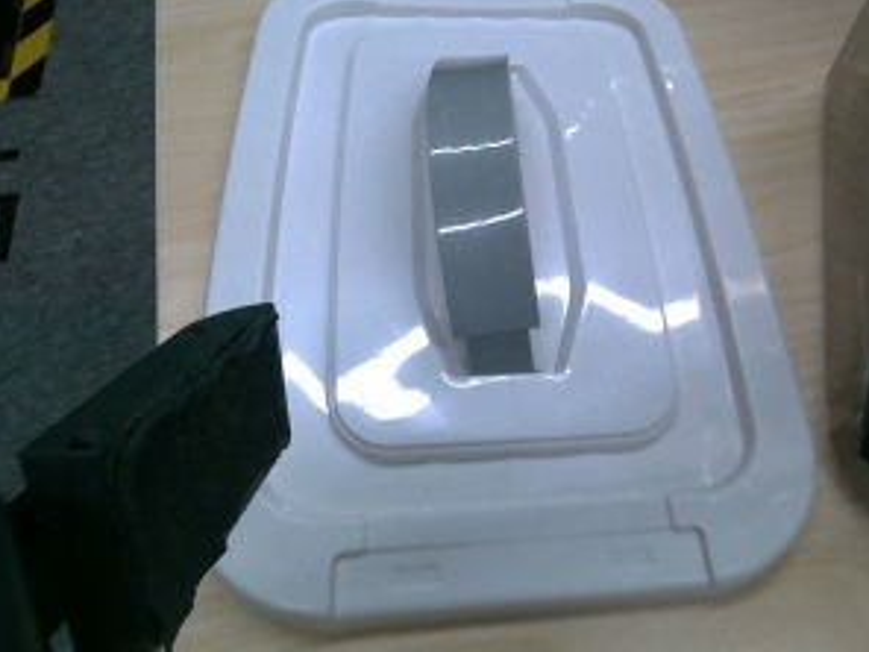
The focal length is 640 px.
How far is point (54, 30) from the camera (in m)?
1.093
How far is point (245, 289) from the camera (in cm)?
18.8
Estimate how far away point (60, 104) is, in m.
1.017
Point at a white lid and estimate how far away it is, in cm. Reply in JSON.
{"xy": [506, 286], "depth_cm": 16.9}
